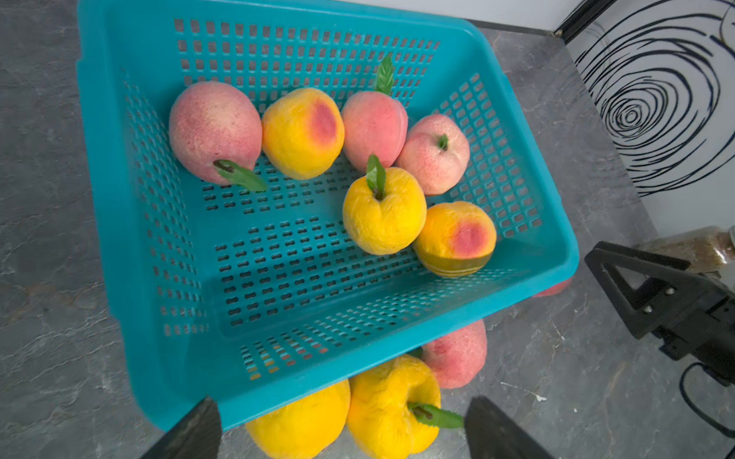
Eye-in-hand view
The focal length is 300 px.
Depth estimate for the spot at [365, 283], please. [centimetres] 30 centimetres
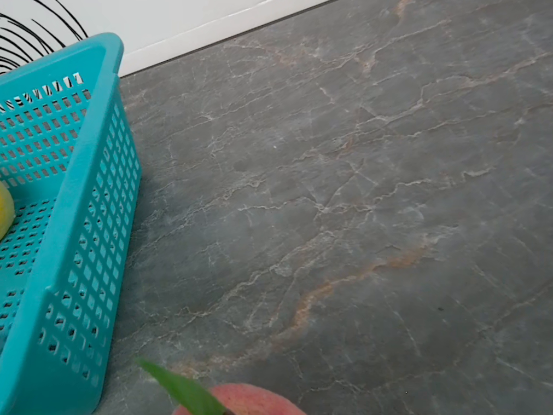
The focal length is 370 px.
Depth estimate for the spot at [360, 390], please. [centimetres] 20 centimetres
